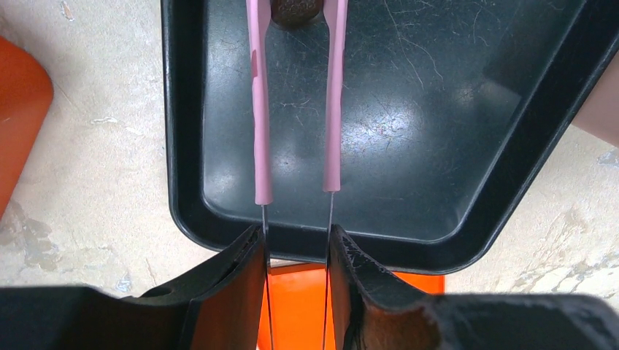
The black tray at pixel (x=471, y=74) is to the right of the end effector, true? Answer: Yes
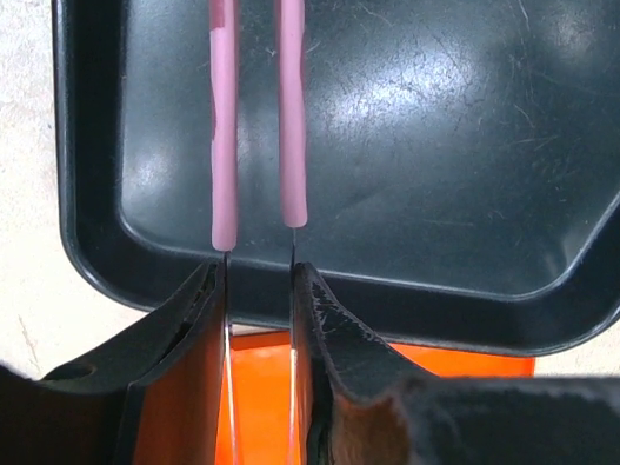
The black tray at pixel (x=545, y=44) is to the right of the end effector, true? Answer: Yes
